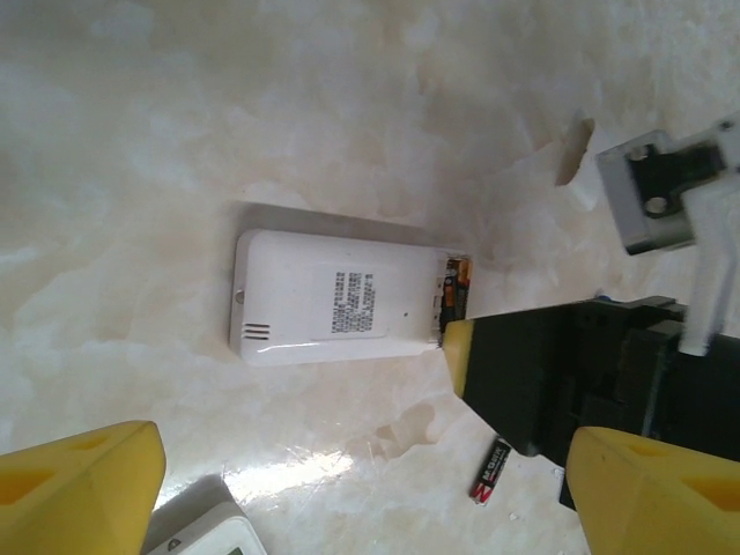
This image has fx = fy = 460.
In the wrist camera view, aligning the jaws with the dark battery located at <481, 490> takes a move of 7.1 cm right and 16.4 cm down.
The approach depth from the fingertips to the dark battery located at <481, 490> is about 12.3 cm.
